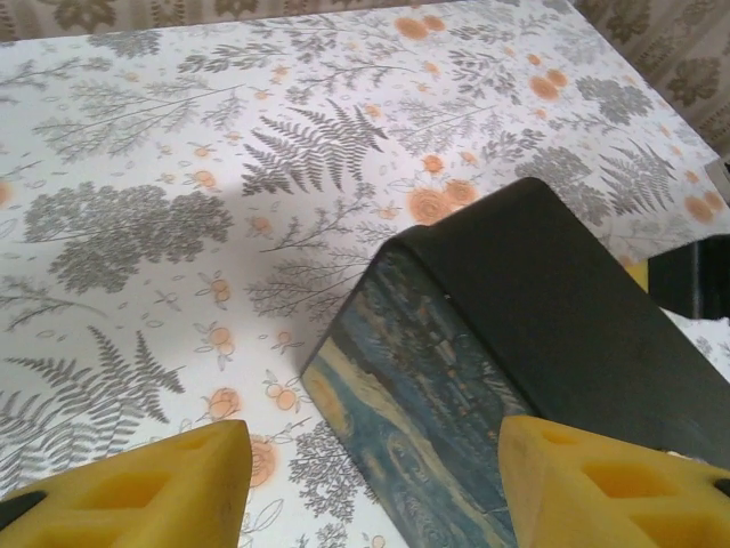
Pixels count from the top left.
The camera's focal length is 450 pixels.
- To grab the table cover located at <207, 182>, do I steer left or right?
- left
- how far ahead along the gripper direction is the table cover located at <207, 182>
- ~275 mm
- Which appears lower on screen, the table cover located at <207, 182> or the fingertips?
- the fingertips
